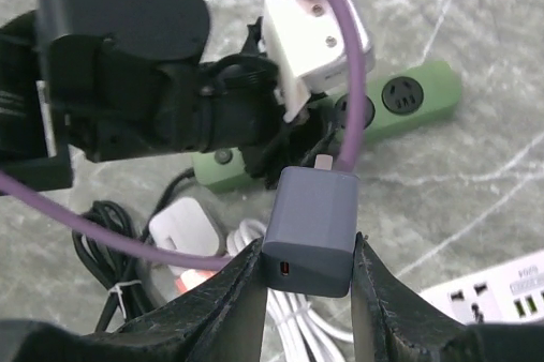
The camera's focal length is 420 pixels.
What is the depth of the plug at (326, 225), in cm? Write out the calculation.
Physical size ≈ 2.8 cm
Endpoints: (270, 220), (357, 229)
Apparent size = √((357 − 270)² + (229 − 220)²) = 87 px
Depth = focal length × physical size ÷ apparent size = 420 × 2.8 ÷ 87 = 13.5 cm
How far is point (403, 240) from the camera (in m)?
0.38
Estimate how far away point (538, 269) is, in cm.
32.9
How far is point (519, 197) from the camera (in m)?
0.37
